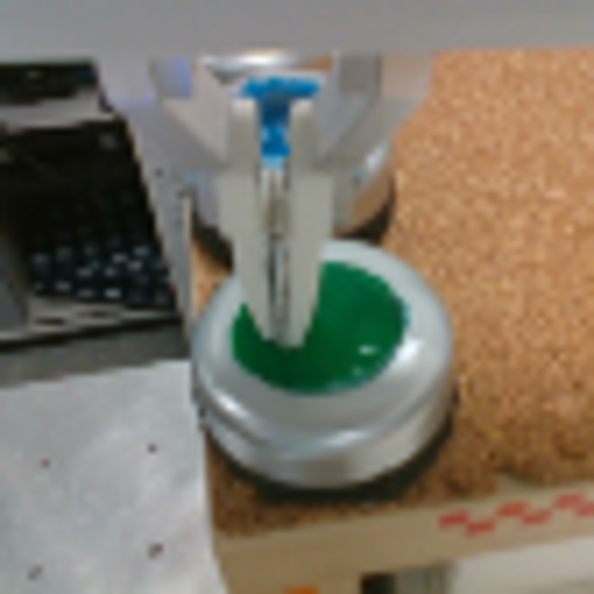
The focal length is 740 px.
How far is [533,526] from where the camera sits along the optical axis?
0.211 metres

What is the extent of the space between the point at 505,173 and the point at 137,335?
1.628 metres

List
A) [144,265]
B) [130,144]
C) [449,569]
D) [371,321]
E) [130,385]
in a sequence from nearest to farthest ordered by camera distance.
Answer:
[371,321] < [449,569] < [130,385] < [130,144] < [144,265]

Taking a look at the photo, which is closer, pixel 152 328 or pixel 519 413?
pixel 519 413

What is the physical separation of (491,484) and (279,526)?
0.185 feet

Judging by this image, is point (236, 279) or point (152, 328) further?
point (152, 328)

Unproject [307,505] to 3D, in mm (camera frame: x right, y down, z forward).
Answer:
(1, 54, 194)

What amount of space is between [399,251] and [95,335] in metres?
1.640

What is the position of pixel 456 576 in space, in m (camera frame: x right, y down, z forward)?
(0.053, 0.098, 0.263)

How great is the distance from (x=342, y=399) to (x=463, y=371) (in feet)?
0.187

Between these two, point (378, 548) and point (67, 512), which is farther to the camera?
point (67, 512)

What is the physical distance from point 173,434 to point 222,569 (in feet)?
1.690

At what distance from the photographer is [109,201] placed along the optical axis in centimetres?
187.3

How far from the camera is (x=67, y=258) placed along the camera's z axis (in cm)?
178.5

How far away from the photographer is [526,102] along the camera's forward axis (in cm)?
30.1

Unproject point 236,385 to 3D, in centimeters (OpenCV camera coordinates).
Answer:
(-1.6, 2.1, 18.0)

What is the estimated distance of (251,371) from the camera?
0.181 metres

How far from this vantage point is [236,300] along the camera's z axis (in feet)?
0.644

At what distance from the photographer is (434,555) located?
21.6 centimetres

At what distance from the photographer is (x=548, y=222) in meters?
0.255

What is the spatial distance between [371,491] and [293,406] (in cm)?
3.5

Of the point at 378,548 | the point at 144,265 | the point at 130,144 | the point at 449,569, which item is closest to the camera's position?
the point at 378,548

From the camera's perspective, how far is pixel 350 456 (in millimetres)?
175
